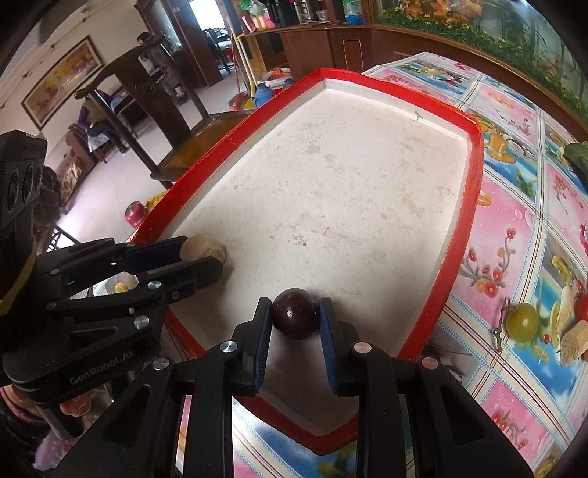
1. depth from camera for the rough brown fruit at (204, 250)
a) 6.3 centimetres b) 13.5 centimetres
b) 13.5 centimetres
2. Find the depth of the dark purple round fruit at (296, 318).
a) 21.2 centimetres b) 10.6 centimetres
b) 10.6 centimetres
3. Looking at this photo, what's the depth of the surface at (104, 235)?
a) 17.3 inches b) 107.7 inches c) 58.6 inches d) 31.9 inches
c) 58.6 inches
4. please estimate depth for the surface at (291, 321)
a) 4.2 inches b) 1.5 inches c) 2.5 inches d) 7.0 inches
a) 4.2 inches
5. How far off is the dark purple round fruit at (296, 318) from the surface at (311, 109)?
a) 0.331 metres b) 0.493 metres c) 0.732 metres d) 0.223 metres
d) 0.223 metres
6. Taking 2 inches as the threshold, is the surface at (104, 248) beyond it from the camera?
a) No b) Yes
b) Yes
